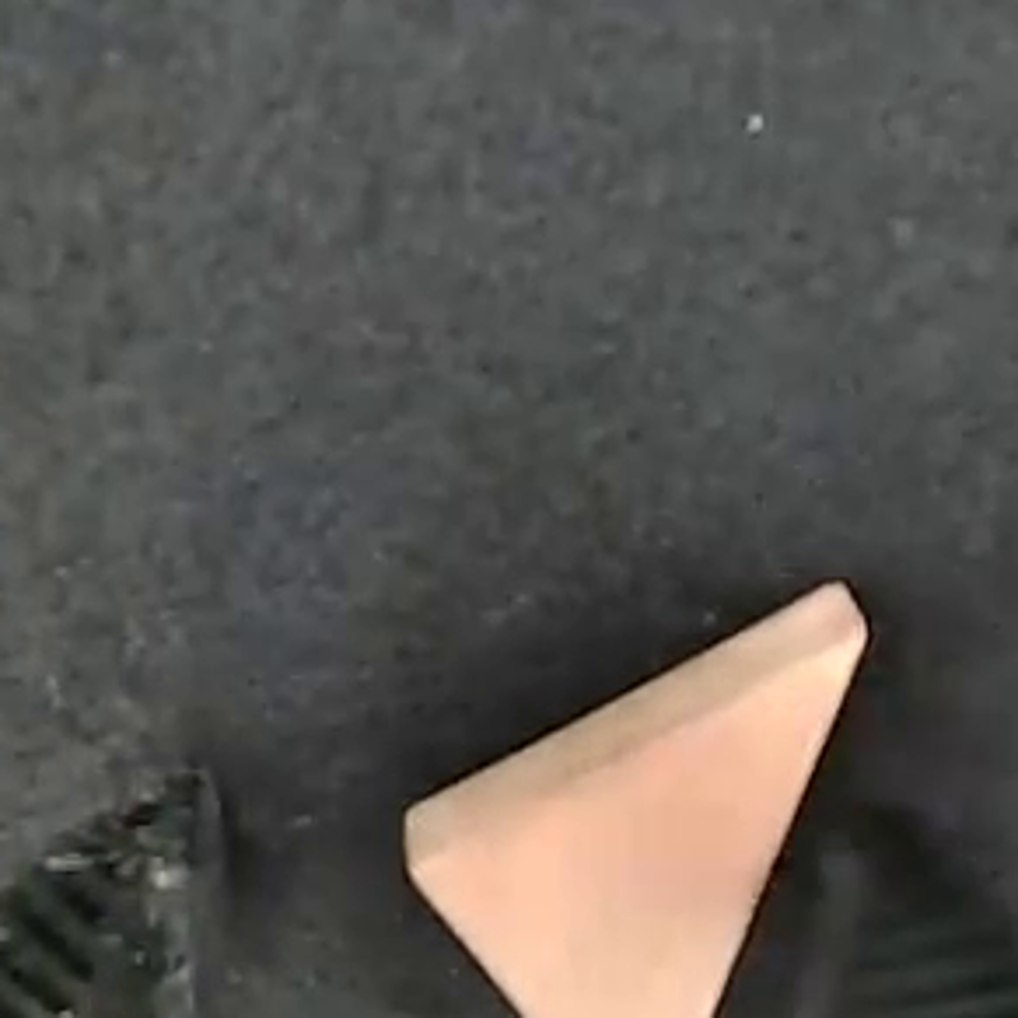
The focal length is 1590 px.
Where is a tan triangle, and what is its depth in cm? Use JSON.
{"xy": [645, 848], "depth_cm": 10.9}
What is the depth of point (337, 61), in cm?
9.9
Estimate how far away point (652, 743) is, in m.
0.11
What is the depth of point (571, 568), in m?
0.11
